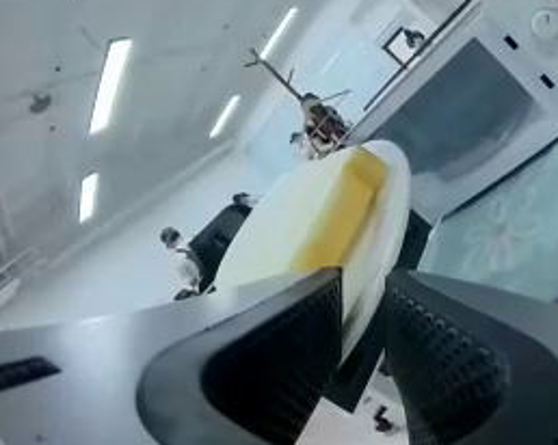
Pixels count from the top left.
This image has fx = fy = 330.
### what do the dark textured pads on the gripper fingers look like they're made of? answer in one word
rubber

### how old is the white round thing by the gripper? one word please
unknown

### Can you estimate how far point (x=122, y=20) is from the plate located at (x=373, y=255)? Roughly is fine.
4.0 metres

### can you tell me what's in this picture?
it's a tilted view from a gripper with dark ridged fingers next to a white round object with a yellow block-like piece on it, in a bright white room with long ceiling lights and a few people in the background.

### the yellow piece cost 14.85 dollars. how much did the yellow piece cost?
it cost 14.85 dollars.

